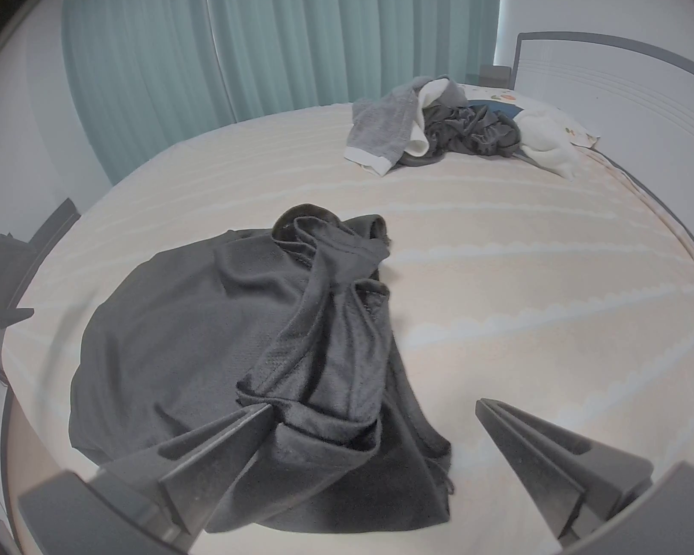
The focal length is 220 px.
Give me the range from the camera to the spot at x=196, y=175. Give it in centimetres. Maybe 45.1 centimetres.
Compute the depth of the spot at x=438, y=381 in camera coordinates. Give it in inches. Estimated at 4.6 inches.
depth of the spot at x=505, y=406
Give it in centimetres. 6.5 centimetres, roughly.
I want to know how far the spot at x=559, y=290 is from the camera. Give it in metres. Estimated at 0.143 metres.
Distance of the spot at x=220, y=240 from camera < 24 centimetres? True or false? true
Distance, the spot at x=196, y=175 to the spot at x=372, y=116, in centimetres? 41.5 centimetres
